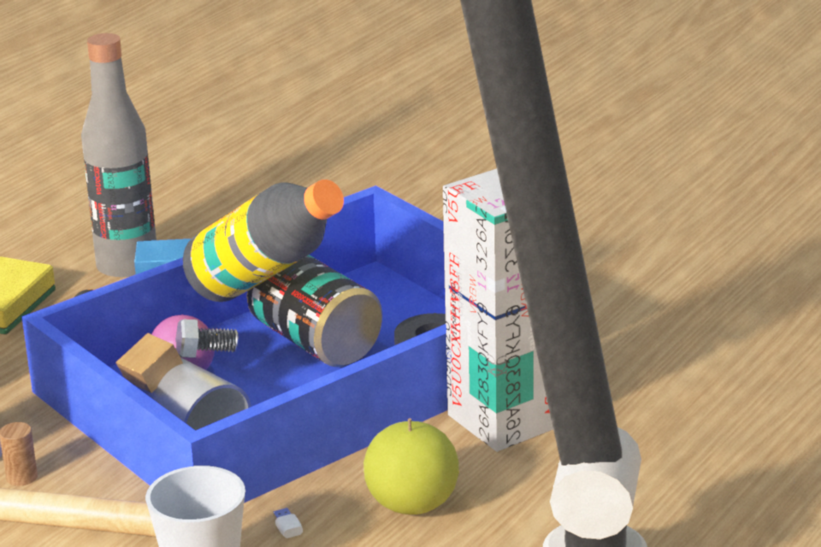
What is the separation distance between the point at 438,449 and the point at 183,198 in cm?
62.8

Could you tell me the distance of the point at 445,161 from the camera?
85.36 inches

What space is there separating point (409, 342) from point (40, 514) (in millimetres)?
328

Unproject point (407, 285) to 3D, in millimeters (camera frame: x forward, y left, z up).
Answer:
(1926, 3, -11)

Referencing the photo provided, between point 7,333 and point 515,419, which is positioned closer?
point 515,419

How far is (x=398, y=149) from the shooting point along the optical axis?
7.210 ft

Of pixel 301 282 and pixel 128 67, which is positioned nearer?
pixel 301 282

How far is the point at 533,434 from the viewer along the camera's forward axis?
5.555ft

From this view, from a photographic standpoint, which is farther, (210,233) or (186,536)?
(210,233)

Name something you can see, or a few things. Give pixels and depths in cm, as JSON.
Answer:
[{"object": "can", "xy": [319, 311], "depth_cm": 176.0}, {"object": "block", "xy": [149, 362], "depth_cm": 166.7}]

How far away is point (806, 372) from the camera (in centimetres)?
177.4

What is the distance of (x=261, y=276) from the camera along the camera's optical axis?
1752 millimetres

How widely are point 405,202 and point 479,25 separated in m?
0.619

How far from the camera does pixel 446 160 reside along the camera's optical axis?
2172mm

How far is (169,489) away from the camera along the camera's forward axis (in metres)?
1.528

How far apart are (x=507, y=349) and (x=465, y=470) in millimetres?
105

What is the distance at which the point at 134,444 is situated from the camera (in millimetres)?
1648

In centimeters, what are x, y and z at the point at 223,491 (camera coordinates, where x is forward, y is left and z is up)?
(153.2, 13.9, -16.3)
